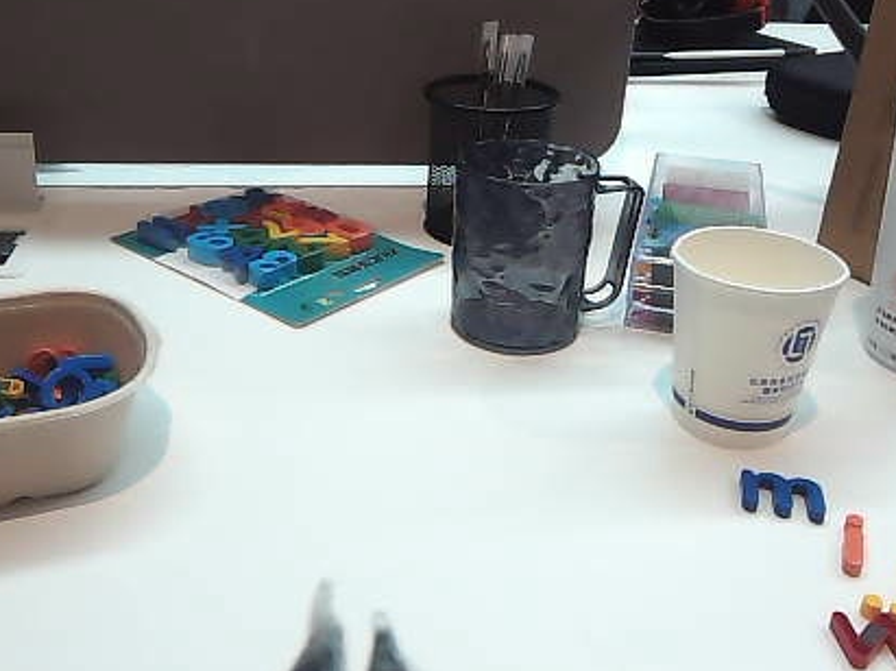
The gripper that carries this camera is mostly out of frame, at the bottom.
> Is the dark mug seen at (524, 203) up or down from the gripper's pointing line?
down
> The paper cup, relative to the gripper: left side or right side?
right
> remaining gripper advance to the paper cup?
29.1 centimetres
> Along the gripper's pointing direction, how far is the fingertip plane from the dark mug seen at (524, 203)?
37.3 centimetres
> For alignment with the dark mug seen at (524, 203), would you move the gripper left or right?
right
